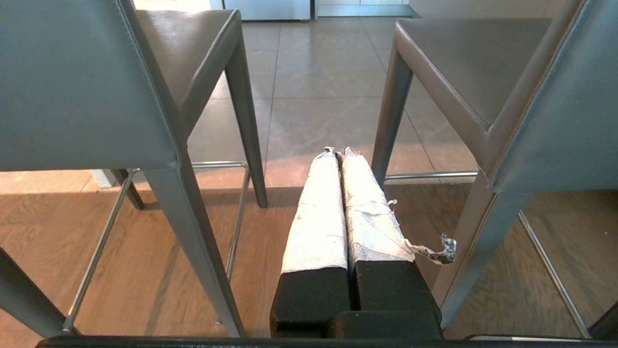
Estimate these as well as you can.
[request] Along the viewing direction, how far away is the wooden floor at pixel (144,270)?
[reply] 32.5 in
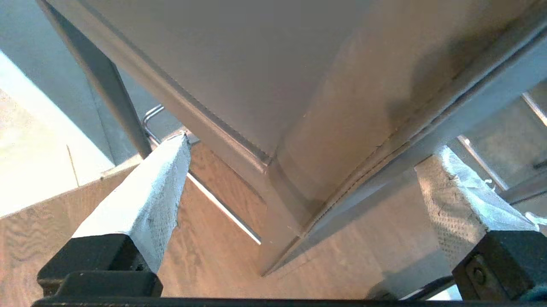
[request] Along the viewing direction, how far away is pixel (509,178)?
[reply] 37.9 in
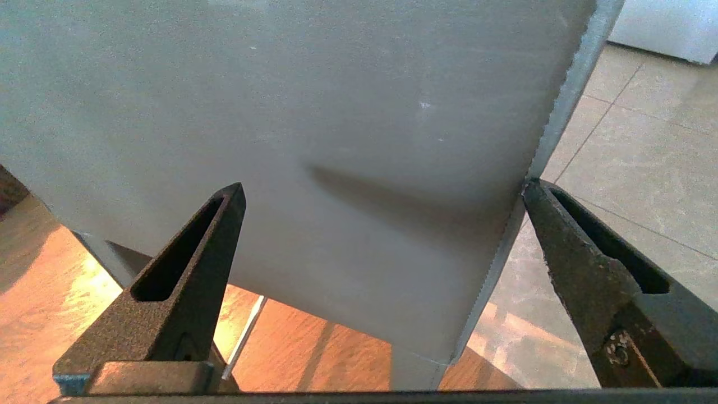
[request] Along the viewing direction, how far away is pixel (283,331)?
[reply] 30.7 in
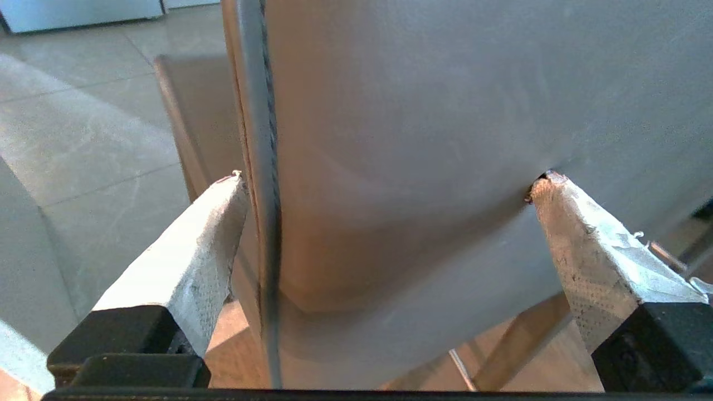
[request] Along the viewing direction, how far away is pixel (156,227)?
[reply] 37.0 in
